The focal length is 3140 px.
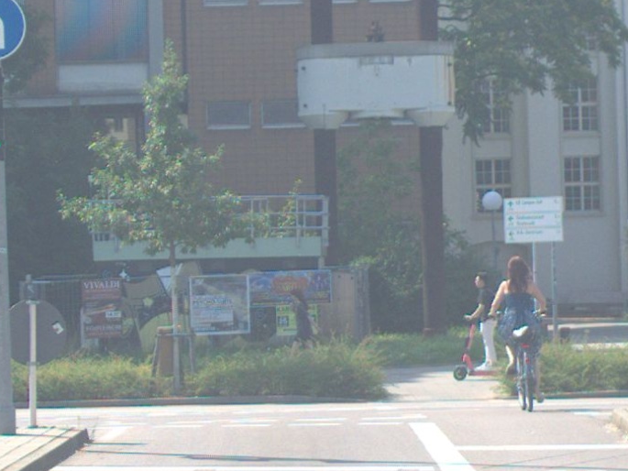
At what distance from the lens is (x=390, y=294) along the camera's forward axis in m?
65.7

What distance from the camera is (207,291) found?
55097 millimetres

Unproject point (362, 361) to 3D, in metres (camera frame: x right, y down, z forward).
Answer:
(0.83, 2.15, 53.85)

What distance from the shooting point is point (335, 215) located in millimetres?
76176

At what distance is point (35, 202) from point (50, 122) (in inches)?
302

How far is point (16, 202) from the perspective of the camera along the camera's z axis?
6748 centimetres

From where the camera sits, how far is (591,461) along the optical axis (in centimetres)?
2451

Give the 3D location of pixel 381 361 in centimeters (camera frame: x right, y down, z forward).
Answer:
(117, 216, 5397)

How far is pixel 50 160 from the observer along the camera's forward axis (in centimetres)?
7338

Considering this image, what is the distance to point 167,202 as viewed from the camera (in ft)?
182

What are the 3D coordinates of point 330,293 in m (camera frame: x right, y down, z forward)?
(0.34, 1.19, 64.36)

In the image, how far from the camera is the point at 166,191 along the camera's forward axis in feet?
182

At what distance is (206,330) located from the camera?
180 feet
